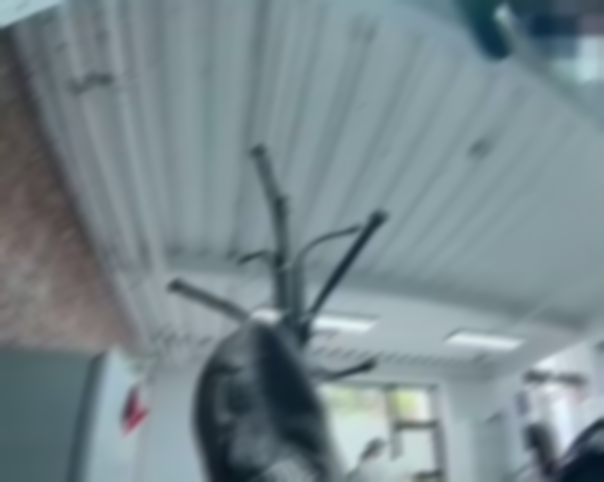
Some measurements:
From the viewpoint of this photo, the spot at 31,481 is 0.3 meters away.
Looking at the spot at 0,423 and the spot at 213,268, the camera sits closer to the spot at 0,423.
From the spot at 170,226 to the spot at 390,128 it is 1.7 meters.
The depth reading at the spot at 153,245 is 1.7 meters.
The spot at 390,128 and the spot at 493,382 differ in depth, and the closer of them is the spot at 390,128.
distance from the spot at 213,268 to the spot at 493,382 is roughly 5.2 meters
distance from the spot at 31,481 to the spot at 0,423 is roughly 0.2 meters
